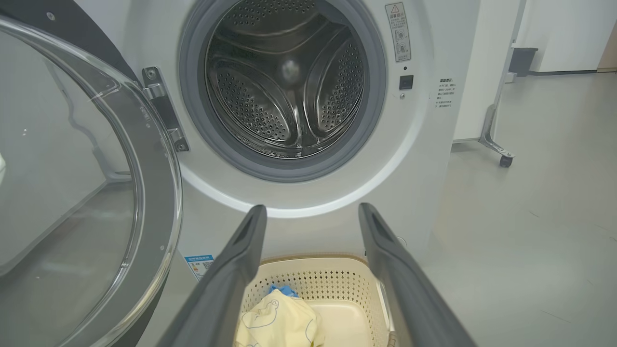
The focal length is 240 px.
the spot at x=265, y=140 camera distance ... 45.7 cm
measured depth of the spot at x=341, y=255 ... 49.5 cm
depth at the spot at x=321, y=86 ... 41.3 cm
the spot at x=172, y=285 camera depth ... 64.2 cm
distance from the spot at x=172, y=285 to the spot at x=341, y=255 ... 48.5 cm
